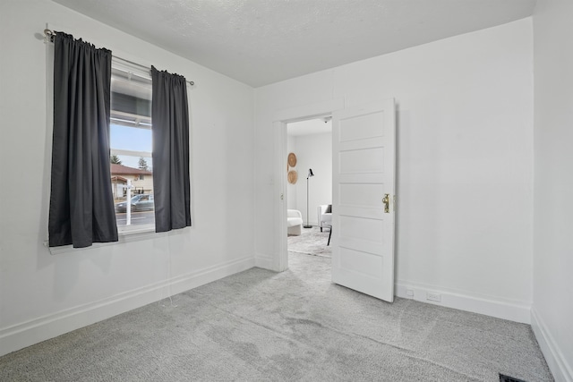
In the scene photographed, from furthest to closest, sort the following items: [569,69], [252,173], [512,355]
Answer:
1. [252,173]
2. [512,355]
3. [569,69]

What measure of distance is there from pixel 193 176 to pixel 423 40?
2.73 meters

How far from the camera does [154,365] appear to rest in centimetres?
175

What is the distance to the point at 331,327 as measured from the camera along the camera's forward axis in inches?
86.4

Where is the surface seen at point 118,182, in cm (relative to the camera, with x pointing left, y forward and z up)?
(155, 252, 8)

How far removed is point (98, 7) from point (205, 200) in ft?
6.44

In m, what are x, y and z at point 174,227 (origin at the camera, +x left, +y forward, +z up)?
(1.14, 2.77, -0.37)

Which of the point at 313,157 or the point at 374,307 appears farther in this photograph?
the point at 313,157

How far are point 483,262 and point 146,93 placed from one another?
11.7 feet

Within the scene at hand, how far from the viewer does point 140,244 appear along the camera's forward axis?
2.62 meters

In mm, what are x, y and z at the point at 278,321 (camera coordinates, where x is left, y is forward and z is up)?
(64, 2295, -1097)

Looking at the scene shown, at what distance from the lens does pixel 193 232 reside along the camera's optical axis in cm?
310

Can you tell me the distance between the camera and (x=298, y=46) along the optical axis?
2729 mm

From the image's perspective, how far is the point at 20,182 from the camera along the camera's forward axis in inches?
75.9

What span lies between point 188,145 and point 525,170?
10.3 ft

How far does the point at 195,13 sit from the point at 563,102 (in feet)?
8.49

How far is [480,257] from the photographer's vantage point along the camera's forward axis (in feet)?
8.06

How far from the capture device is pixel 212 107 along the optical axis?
3.32 meters

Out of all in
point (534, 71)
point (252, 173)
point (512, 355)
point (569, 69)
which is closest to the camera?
point (569, 69)

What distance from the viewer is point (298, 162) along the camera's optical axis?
26.7 ft

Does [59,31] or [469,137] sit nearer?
[59,31]

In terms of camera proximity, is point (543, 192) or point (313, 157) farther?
point (313, 157)

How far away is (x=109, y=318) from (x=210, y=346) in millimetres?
1081
